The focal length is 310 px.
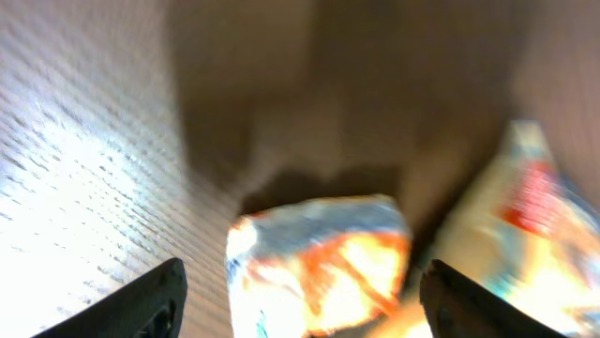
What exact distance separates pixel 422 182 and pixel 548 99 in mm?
65

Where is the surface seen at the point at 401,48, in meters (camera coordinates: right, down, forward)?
(0.034, -0.041, 0.103)

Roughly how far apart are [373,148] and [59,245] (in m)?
0.117

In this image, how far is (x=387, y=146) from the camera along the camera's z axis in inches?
4.72

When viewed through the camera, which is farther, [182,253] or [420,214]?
[420,214]

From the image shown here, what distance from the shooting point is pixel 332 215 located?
0.349 feet

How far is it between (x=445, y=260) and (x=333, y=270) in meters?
0.067

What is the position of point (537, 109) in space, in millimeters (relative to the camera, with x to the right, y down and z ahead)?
(103, -26, 131)

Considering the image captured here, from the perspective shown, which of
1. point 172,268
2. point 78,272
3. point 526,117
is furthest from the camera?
point 526,117

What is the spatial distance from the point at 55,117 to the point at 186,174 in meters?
0.039

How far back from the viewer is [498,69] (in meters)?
0.117

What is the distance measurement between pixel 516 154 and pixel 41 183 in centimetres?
18.3

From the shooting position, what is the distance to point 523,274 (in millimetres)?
122

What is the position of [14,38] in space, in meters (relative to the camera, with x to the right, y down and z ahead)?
(-0.073, -0.033, 0.076)

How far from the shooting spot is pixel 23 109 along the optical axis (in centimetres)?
8.3

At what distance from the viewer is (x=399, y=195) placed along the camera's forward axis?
0.133m

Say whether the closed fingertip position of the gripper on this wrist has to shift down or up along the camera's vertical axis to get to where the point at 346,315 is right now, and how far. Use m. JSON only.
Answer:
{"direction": "down", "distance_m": 0.018}

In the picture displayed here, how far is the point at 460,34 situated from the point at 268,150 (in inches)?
3.13

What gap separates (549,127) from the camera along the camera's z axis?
138 mm

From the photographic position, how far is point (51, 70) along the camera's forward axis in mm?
81

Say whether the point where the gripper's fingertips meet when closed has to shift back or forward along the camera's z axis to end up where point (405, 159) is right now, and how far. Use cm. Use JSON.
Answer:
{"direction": "forward", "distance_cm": 3.0}

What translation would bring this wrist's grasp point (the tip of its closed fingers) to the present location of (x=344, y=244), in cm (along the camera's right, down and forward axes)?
(1.5, -0.9, 0.5)

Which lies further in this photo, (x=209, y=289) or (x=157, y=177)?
(x=209, y=289)

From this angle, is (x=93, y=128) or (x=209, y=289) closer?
(x=93, y=128)

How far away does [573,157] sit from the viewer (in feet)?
0.496

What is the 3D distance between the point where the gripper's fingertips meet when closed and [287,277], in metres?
0.004

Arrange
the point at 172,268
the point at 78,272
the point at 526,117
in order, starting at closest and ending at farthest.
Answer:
the point at 172,268
the point at 78,272
the point at 526,117
